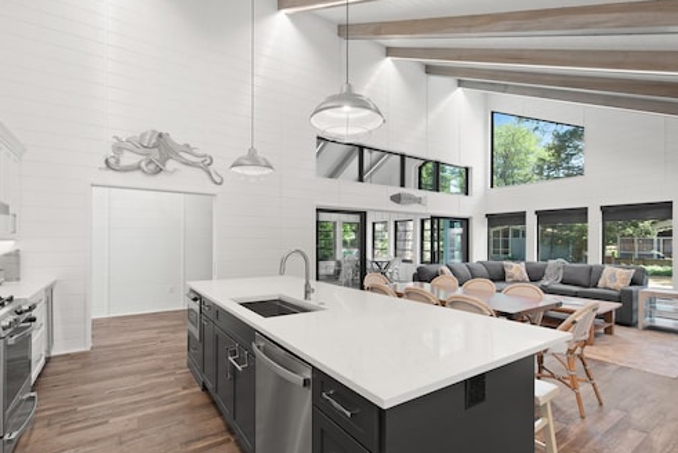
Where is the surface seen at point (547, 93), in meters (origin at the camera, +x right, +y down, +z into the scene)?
(4.00, -2.56, 7.26)

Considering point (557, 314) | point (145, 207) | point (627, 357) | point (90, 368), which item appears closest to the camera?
point (90, 368)

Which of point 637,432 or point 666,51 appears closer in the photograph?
point 637,432

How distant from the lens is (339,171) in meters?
6.80

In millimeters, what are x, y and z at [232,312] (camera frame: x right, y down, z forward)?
(-667, 540, 2202)

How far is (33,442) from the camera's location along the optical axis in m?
2.22

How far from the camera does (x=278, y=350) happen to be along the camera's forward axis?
1649mm

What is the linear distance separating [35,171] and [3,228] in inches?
35.7

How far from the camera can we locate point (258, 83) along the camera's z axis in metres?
5.72

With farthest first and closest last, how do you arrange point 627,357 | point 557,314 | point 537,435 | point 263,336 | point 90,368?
1. point 557,314
2. point 627,357
3. point 90,368
4. point 537,435
5. point 263,336

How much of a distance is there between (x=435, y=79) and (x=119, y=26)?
635 centimetres

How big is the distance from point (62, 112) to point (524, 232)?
29.5 ft

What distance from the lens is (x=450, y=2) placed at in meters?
5.00

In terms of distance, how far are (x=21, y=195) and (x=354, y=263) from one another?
17.0ft

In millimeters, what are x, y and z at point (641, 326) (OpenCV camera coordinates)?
(4612, 1544, 5729)

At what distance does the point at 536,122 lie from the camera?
336 inches

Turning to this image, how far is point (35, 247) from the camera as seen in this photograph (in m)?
3.97

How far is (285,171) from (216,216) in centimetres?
137

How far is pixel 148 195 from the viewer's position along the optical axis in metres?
6.50

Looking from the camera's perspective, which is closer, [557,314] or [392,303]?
[392,303]

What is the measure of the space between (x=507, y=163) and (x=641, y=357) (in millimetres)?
5771

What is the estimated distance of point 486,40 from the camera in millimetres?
5870
